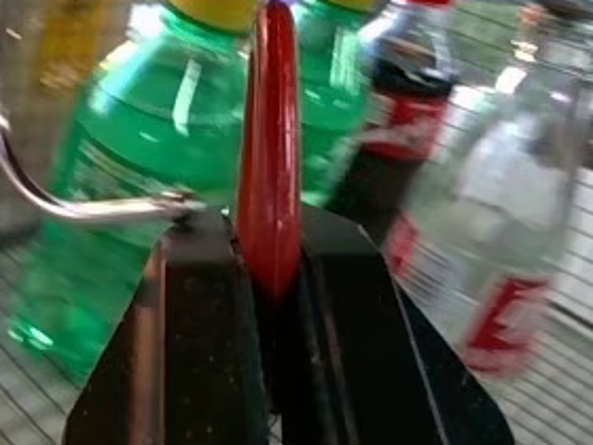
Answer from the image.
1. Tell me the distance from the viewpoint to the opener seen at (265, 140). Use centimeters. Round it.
Depth: 8 cm.
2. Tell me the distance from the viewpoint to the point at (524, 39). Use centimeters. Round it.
Depth: 25 cm.
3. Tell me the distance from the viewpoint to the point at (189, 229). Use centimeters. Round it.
Depth: 8 cm.
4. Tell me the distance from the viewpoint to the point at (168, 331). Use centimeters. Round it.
Depth: 7 cm.
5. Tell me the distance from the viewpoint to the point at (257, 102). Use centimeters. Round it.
Depth: 8 cm.
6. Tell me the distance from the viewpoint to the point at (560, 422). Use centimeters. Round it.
Depth: 38 cm.
